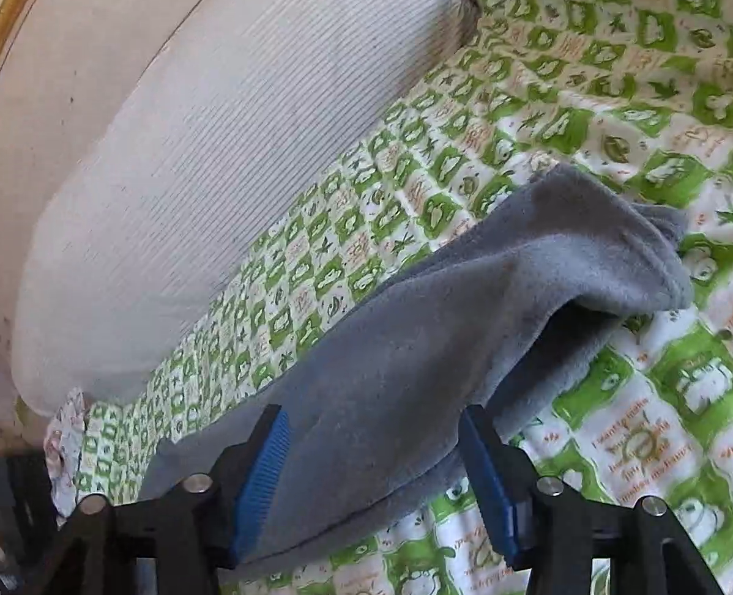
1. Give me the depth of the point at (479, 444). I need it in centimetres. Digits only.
9.0
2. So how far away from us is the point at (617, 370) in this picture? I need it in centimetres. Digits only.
12.9
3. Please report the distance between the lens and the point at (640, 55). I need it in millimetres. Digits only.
185
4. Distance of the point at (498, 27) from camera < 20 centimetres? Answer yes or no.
no
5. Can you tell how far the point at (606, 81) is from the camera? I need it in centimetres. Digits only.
20.5
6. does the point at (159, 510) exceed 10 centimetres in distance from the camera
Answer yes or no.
no
